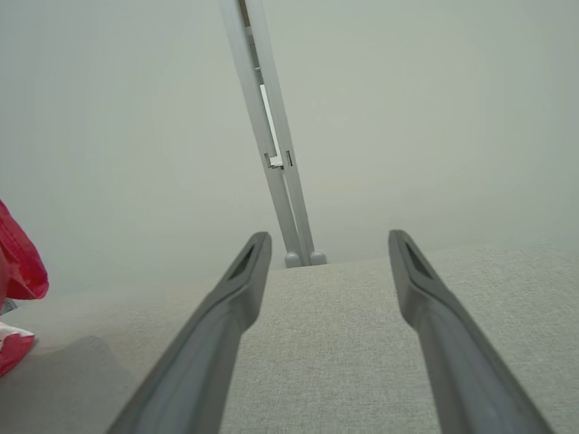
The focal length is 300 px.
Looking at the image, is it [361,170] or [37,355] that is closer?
[37,355]

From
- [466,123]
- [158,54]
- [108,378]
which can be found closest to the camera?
[108,378]

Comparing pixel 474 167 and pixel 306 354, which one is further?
pixel 474 167

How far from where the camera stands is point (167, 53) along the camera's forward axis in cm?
66.2

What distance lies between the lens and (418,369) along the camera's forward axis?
24.3 cm

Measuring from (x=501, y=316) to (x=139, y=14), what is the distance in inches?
32.68

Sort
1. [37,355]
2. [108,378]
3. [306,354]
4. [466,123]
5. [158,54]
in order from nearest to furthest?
[306,354] < [108,378] < [37,355] < [466,123] < [158,54]

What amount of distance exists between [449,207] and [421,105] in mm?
242

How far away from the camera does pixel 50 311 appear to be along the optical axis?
52.8 centimetres

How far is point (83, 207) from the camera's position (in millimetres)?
858

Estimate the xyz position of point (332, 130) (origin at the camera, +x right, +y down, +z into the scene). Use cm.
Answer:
(9.7, -19.0, 64.8)

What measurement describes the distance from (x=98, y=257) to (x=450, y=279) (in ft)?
3.10

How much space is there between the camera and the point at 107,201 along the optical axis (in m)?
0.84

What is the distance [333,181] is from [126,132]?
0.51 meters

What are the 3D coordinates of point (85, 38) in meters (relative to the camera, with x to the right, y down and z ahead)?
(-0.450, -0.394, 0.683)

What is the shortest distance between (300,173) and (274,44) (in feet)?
0.90

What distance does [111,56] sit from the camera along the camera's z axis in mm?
688

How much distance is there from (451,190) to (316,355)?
53.3 centimetres

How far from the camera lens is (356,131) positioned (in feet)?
2.09

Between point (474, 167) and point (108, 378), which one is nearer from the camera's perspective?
point (108, 378)

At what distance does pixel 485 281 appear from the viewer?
1.073ft

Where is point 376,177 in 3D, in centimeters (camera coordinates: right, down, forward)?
(20.1, -9.0, 66.7)

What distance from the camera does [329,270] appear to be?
43.7 cm
